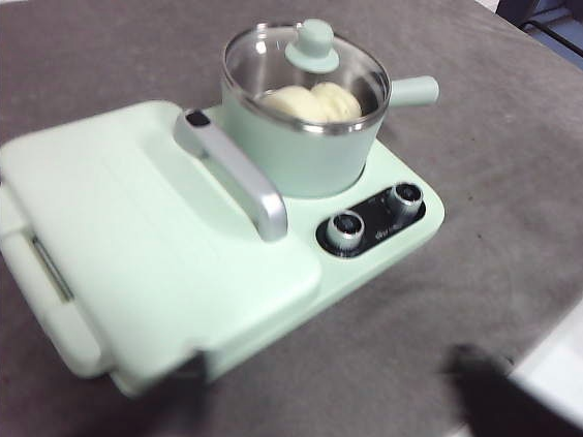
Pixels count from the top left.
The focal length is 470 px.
Prompt: How far is the handle seen at (x=411, y=92) from where the picture was taken? In inches, please. Format: JSON
Response: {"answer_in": 19.9}

Prompt: Give the horizontal offset in the image from the fingertips to the handle seen at (x=411, y=92). In inches, please. Format: JSON Count right as positive.
Response: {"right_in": 3.3}

Prompt: how far is the handle seen at (x=411, y=92) off the gripper line vertically in the hand cam
In inches, please. Format: JSON Count down as positive.
Response: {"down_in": -2.0}

